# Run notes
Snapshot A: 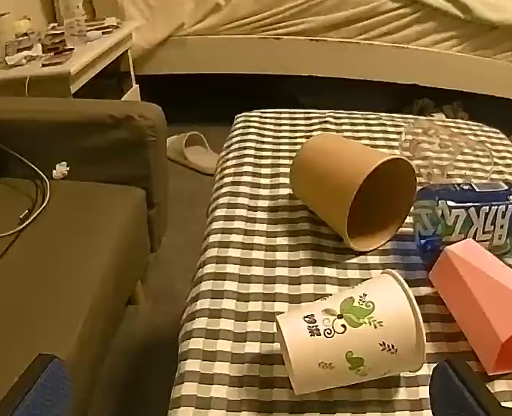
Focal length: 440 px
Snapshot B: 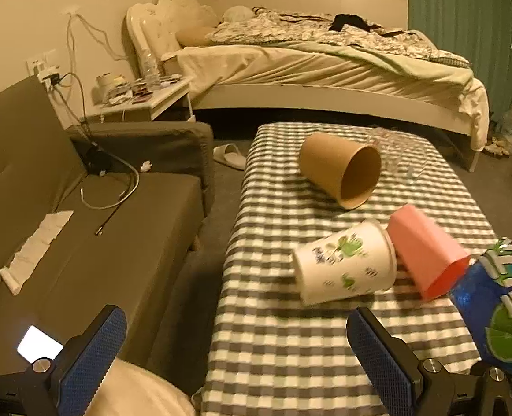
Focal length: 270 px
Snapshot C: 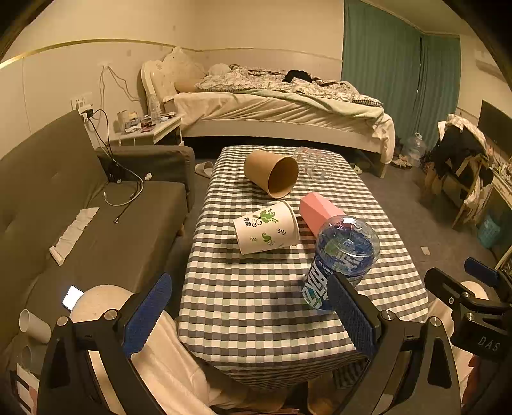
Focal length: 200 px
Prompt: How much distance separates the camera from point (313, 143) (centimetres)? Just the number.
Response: 160.9

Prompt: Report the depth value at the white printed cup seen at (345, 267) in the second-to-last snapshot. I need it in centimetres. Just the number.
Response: 21.1

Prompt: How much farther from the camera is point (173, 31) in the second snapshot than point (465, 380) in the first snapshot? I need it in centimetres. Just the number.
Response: 137.4

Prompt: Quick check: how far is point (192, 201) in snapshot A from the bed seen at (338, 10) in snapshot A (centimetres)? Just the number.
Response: 79.2

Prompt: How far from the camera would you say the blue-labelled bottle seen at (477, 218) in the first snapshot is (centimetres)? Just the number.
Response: 33.0

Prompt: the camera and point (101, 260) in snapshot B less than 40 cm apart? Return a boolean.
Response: False

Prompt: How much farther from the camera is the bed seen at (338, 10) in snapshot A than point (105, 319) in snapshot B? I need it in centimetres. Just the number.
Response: 126.4

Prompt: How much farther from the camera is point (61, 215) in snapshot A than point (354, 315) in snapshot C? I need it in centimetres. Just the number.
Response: 68.9

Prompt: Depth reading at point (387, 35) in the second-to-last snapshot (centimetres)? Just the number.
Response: 161.8

